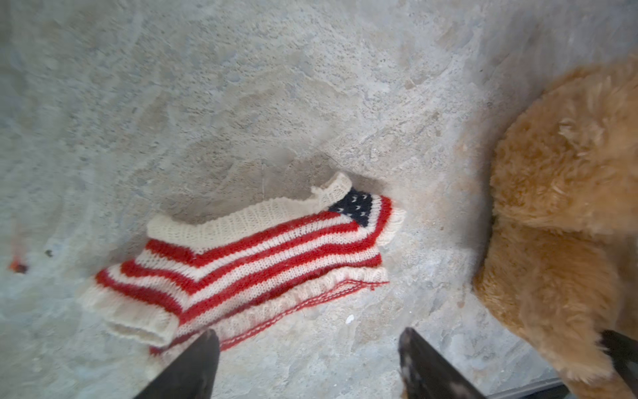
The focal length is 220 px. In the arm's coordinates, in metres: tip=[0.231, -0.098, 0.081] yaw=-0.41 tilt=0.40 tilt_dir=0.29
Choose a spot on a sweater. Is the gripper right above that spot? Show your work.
Sweater: at (248, 255)
Spot straight below the gripper: (274, 266)
Offset right in the picture ≈ -0.018 m
Offset up in the picture ≈ 0.011 m
Picture right, in the arm's axes = (cos(yaw), sin(yaw)) = (cos(-0.41), sin(-0.41)) = (0.917, -0.399)
Picture up, in the arm's axes = (-sin(yaw), cos(yaw)) = (0.399, 0.917)
Move = offset right × picture right + offset up × picture up = -0.018 × (0.917, -0.399) + 0.011 × (0.399, 0.917) = (-0.012, 0.017) m
Goal = tip + move = (0.231, -0.098) + (-0.012, 0.017) = (0.219, -0.081) m
Length of the move = √((-0.012)² + 0.017²) = 0.021 m
Lined up (within 0.02 m)? 0.021 ≥ 0.02, so no
